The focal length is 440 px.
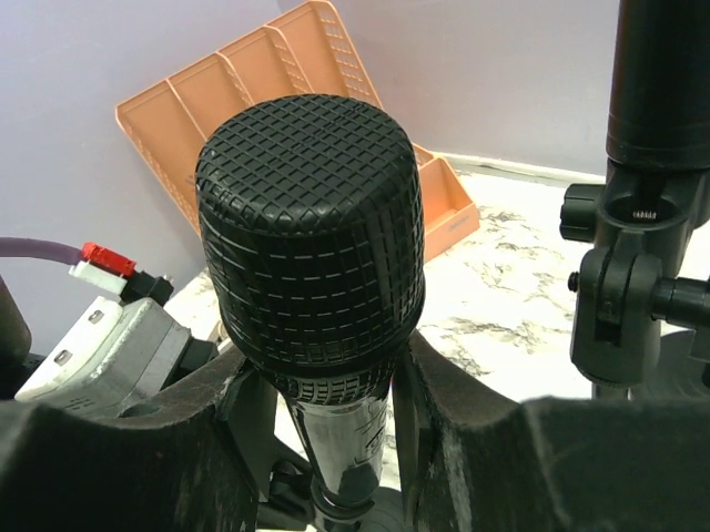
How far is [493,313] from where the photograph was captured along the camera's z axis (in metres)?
0.481

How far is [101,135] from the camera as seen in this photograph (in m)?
0.633

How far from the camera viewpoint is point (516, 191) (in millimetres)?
607

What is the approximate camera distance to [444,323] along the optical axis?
19.44 inches

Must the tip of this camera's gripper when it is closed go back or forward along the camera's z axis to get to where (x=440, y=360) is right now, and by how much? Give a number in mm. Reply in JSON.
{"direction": "back", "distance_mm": 49}

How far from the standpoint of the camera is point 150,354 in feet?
0.536

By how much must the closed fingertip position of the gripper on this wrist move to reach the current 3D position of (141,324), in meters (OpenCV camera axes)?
(-0.076, 0.001, 0.014)

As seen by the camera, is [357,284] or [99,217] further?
[99,217]

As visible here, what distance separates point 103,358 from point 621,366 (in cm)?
16.0

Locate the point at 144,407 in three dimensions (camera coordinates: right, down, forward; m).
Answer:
(-0.037, 0.024, 0.076)

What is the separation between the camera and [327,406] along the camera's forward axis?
0.105 m

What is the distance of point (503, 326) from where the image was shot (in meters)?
0.464

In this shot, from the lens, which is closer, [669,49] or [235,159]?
[235,159]

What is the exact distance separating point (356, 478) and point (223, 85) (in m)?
0.639

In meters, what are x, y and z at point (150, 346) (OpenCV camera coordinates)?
(-0.079, 0.029, 0.164)

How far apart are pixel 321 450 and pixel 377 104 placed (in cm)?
60.0

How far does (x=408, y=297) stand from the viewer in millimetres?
89

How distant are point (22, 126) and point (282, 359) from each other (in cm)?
67.9

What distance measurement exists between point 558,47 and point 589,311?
0.501 meters

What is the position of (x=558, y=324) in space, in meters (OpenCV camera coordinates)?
(0.205, 0.056, 0.442)

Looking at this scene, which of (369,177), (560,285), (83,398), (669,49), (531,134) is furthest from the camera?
(531,134)

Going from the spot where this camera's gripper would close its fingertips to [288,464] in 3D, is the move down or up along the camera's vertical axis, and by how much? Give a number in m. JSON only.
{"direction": "down", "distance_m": 0.098}

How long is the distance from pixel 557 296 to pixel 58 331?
71.6 centimetres

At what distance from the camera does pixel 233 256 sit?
0.075 metres

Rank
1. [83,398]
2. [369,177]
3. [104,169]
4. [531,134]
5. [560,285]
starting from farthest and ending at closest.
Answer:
[104,169], [531,134], [560,285], [83,398], [369,177]

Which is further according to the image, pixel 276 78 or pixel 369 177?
pixel 276 78

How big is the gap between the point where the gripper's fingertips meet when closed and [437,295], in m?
0.390
